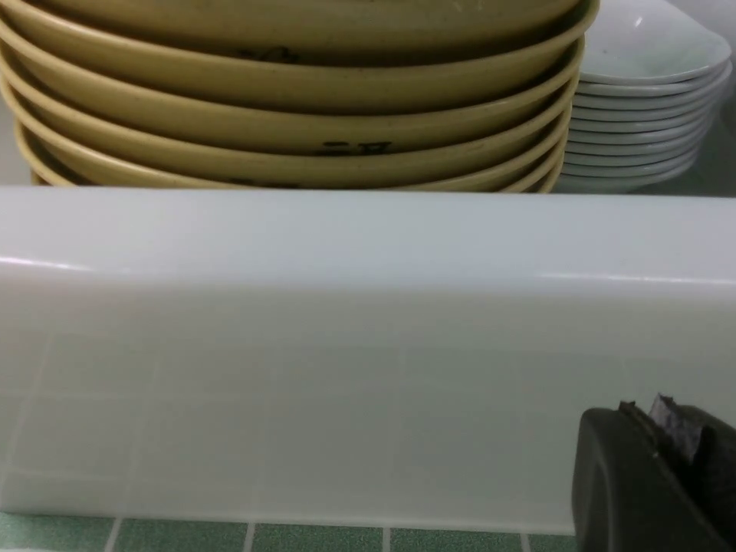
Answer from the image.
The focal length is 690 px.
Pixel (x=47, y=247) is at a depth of 5.5 inches.
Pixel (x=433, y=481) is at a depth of 7.8 inches.
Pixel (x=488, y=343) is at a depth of 5.5 inches.
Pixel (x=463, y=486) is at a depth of 7.8 inches.
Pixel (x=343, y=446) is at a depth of 7.2 inches.
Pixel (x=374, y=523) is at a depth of 8.9 inches.
